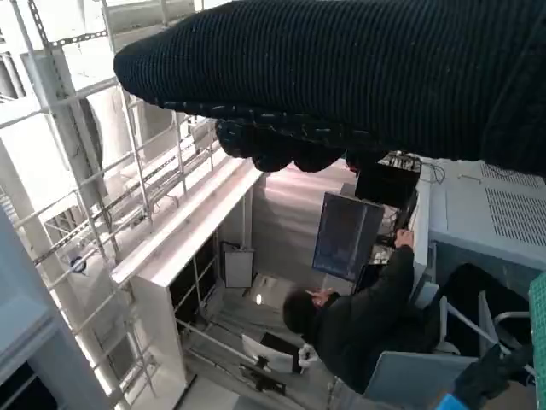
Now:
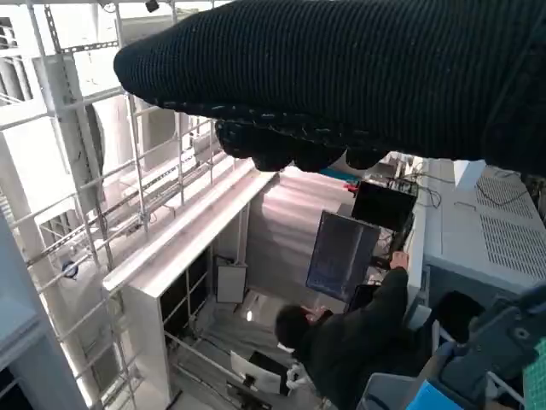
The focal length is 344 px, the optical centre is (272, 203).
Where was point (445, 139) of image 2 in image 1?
on the gripper
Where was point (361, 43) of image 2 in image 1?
on the gripper
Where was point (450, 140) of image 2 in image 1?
on the gripper
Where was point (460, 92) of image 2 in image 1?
on the gripper
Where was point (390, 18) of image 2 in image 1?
on the gripper
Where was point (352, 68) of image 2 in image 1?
on the gripper
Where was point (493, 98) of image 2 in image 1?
on the gripper
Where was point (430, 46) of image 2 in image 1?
on the gripper
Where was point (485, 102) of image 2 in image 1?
on the gripper
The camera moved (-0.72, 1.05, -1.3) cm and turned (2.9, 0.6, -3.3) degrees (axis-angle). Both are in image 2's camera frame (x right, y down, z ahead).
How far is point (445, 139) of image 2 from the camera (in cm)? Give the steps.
In image 1: it moves with the camera, so can't triangulate
Estimated depth ≈ 5.8 cm
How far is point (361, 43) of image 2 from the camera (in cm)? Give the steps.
In image 1: it moves with the camera, so can't triangulate
Estimated depth ≈ 5.7 cm
